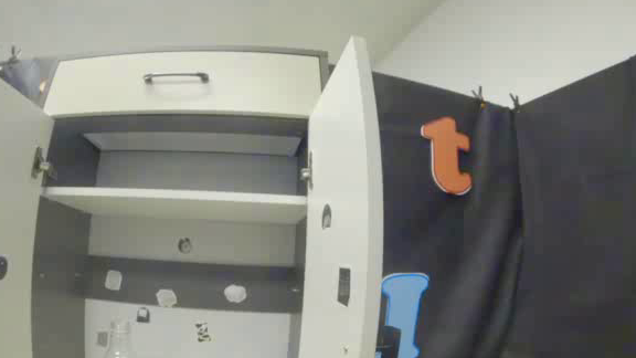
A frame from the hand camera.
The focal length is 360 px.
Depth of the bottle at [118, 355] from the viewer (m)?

About 0.471 metres.

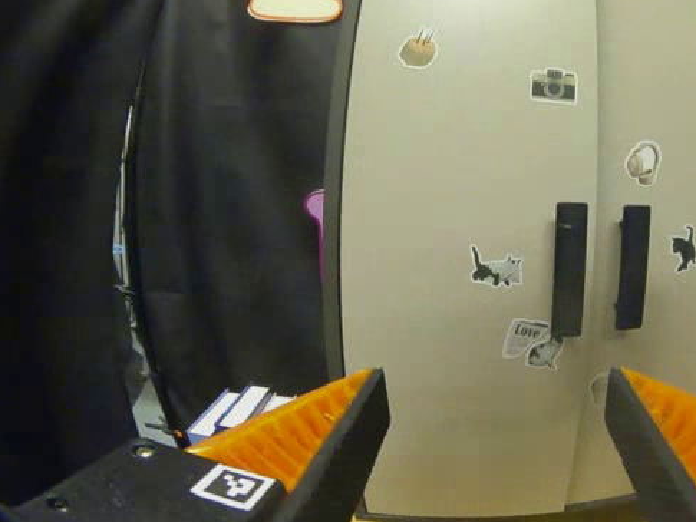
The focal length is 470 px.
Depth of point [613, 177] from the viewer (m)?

About 0.382 metres.

